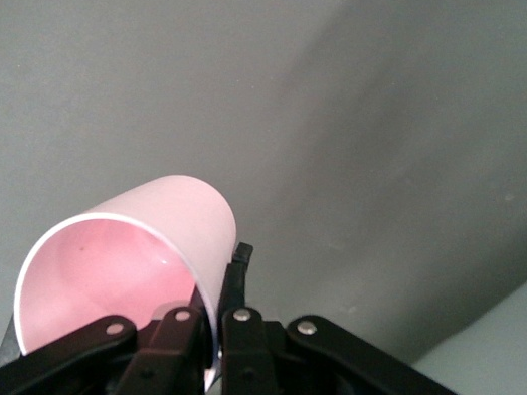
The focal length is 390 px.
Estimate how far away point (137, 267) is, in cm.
18.6
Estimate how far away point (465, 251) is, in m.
0.662
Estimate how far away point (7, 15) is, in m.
0.469
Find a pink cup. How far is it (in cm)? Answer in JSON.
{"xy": [131, 258], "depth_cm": 18.6}
